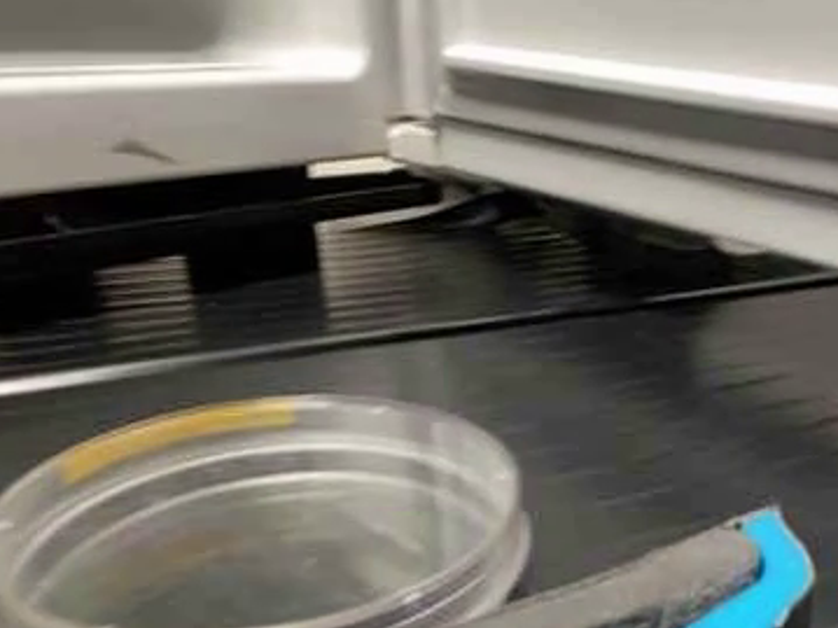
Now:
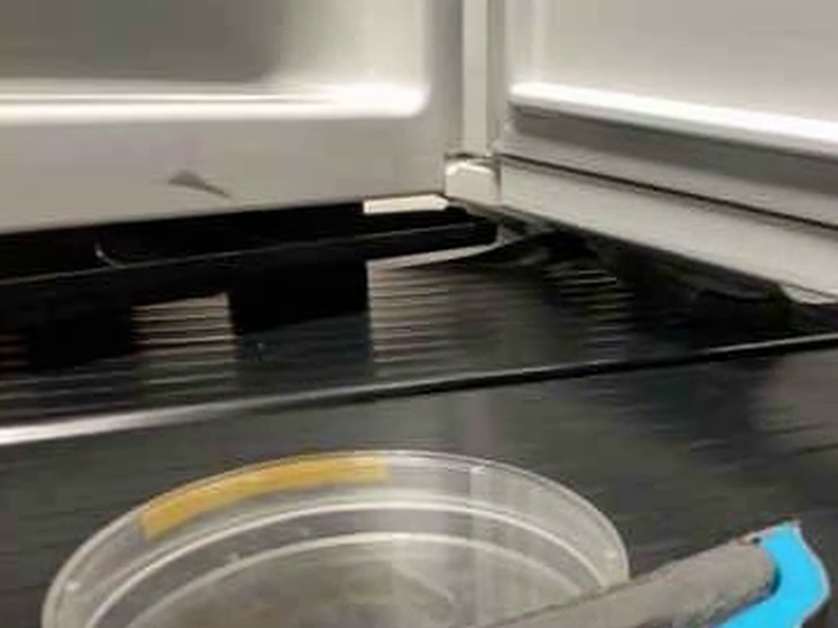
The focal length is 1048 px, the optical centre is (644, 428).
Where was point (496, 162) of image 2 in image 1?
[436, 124]
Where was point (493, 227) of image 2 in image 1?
[438, 188]
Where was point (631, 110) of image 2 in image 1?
[557, 70]
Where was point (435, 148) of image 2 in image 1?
[377, 111]
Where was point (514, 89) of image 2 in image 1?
[447, 52]
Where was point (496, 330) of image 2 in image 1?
[441, 285]
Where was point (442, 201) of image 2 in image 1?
[387, 164]
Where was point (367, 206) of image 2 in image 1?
[314, 169]
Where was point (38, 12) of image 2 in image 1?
out of view
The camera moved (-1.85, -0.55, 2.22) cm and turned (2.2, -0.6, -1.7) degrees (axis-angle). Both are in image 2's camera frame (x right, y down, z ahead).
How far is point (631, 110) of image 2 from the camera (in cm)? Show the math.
Match in image 1: (557, 70)
Lens distortion: small
Corrected for the turn = (557, 70) rotated by (-2.2, 0.6, 1.7) degrees = (579, 112)
Disparity in x = 579 - 631 = -52 px
Pixels from centre = 579 - 644 = -65 px
Depth = (focal length * move right - pixels from centre * move ahead) / disparity = (1048 * (-1.85) - (-65) * 2.22) / (-52) = (-1938.8 - (-144.3)) / (-52) = -1794.5 / (-52) = 34.5 cm
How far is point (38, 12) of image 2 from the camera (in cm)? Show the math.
Match in image 1: out of view, so can't triangulate
Depth by eye: about 54.0 cm
